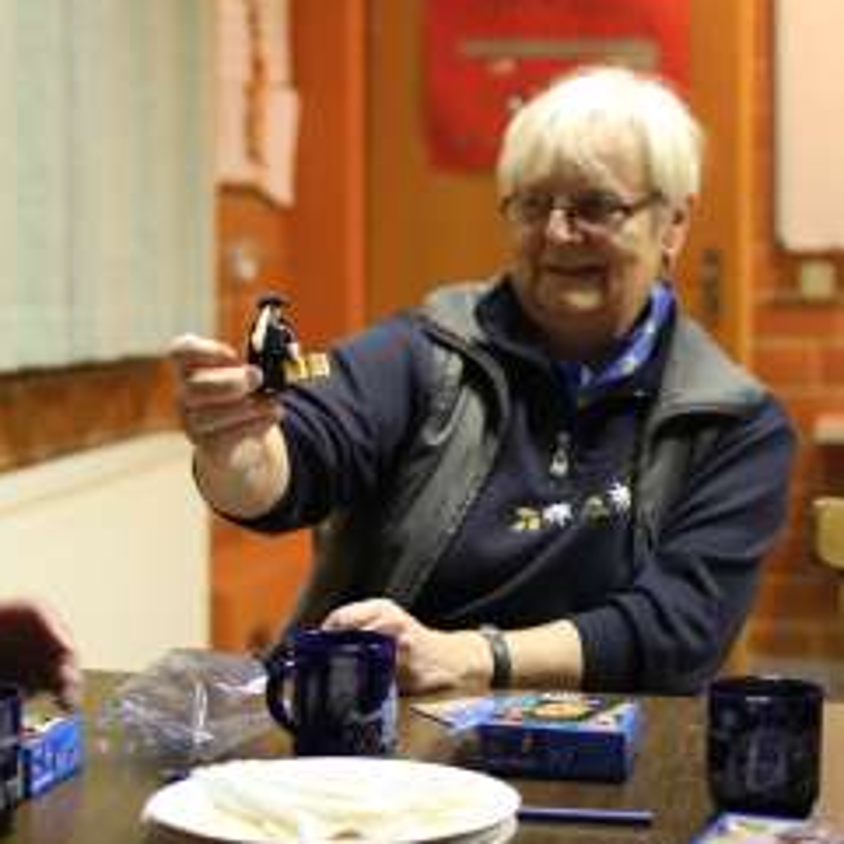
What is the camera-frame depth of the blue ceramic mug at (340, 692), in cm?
155.4
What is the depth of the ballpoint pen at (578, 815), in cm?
142.3
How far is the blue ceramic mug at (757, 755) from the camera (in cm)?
141.2
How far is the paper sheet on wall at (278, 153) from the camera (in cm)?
484.4
